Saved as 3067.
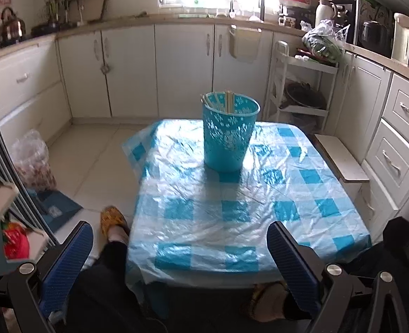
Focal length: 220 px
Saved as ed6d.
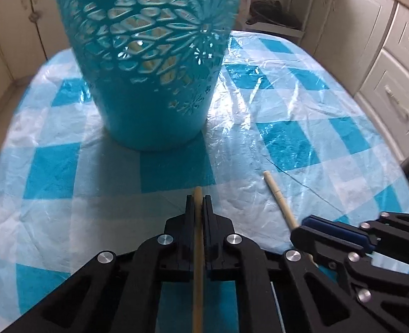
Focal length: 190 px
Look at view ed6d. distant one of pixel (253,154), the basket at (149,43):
pixel (253,154)
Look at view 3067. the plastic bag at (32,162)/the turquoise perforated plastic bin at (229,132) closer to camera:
the turquoise perforated plastic bin
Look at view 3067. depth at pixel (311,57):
1.009 metres
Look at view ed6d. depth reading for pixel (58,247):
0.099 metres
